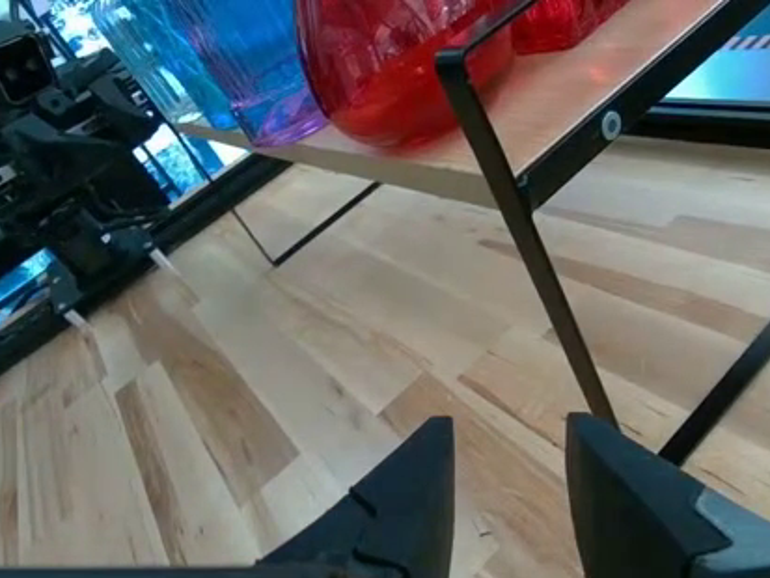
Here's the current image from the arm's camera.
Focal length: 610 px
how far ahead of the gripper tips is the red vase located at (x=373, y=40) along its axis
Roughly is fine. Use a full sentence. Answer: The approach-axis offset between the TCP and the red vase located at (x=373, y=40) is 109 millimetres.
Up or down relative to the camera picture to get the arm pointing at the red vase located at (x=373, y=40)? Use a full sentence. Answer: To be aimed dead at the red vase located at (x=373, y=40), I should move in my camera view up.
